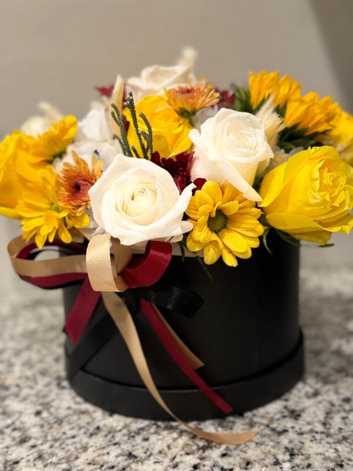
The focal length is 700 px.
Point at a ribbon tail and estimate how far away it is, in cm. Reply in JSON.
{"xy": [146, 374], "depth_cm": 50.4}
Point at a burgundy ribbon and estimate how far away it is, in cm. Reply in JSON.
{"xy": [133, 280], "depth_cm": 48.5}
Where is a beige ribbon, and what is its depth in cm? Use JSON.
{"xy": [117, 310], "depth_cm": 51.3}
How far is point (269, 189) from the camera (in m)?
0.472
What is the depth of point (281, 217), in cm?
46.6
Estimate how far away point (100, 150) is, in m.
0.512
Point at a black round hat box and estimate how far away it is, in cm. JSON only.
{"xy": [214, 334], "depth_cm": 51.3}
